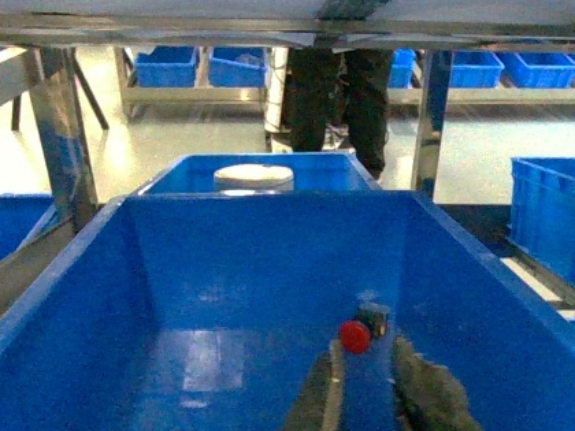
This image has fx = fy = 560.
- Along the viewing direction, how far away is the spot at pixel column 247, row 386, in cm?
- 56.5 cm
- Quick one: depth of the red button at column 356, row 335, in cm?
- 60.9 cm
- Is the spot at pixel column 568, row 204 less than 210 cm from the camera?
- Yes
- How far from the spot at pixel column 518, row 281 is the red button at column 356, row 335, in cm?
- 24.9 cm
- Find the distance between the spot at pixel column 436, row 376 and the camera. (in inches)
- 3.3 in
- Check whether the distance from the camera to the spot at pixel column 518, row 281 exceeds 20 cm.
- Yes
